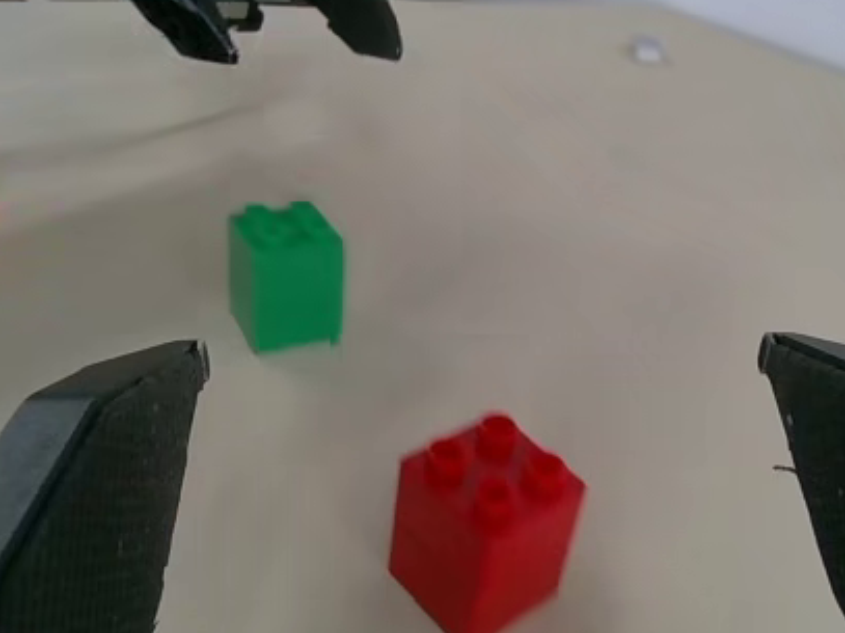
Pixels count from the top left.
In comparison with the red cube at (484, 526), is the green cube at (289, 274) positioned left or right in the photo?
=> Left
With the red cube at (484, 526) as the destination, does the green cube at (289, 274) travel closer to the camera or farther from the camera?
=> Closer
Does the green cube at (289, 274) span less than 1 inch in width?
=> No
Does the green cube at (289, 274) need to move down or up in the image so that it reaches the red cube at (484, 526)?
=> Down
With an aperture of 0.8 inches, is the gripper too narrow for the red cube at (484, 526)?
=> Yes
